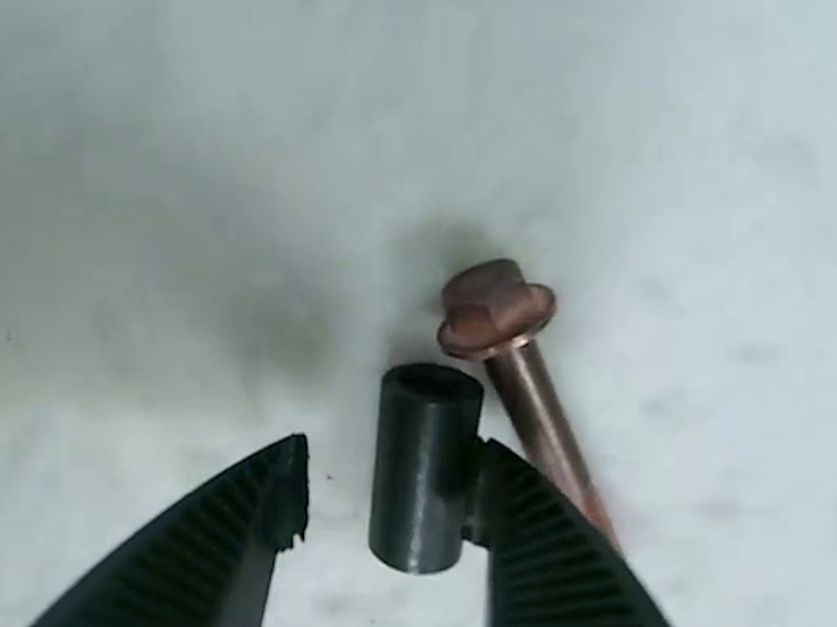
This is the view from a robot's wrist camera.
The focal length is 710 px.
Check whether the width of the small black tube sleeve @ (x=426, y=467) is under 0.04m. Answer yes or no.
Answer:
yes
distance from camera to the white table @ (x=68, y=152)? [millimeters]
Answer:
117mm
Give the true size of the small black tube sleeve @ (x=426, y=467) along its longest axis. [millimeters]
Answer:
37mm
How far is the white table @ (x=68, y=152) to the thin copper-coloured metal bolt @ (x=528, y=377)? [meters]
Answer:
0.086m
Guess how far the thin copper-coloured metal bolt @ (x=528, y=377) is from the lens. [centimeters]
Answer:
12.4cm
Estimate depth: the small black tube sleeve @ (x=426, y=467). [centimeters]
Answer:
11.7cm
